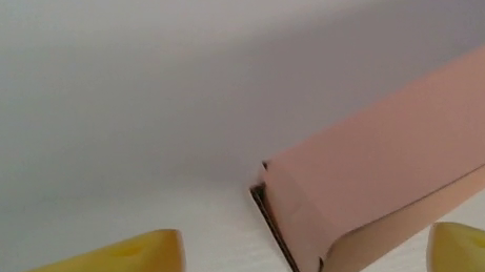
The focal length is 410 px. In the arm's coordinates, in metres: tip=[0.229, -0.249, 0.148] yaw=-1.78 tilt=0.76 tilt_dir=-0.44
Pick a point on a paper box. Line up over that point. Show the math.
Paper box: pixel (342, 196)
Where the gripper would land: (273, 238)
Error right in the picture ≈ 0.017 m
Error up in the picture ≈ 0.013 m
Picture right, in the arm's axes = (cos(yaw), sin(yaw)) = (cos(-1.78), sin(-1.78)) = (-0.208, -0.978)
Picture up, in the arm's axes = (-sin(yaw), cos(yaw)) = (0.978, -0.208)
Move = error right × picture right + error up × picture up = 0.017 × (-0.208, -0.978) + 0.013 × (0.978, -0.208) = (0.009, -0.019) m
New position = tip + move = (0.229, -0.249) + (0.009, -0.019) = (0.238, -0.268) m
Length of the move = √(0.009² + (-0.019)²) = 0.021 m
Lined up already (within 0.02 m)? 0.021 ≥ 0.02, so no
